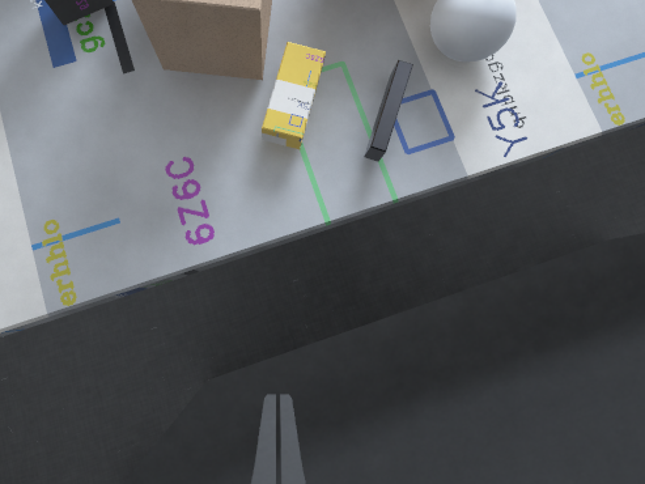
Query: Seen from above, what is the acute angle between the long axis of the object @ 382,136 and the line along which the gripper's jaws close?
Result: Around 71 deg
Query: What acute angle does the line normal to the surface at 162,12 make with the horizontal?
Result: Around 0 deg
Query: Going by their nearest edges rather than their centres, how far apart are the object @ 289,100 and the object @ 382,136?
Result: Around 42 mm
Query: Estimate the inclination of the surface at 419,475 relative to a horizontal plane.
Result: Around 90 deg
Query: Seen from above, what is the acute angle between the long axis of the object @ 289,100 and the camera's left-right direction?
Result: Around 76 deg
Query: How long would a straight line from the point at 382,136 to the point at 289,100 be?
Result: Around 63 mm
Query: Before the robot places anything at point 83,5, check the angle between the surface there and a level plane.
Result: Around 90 deg
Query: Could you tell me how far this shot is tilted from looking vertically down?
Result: Around 9 deg
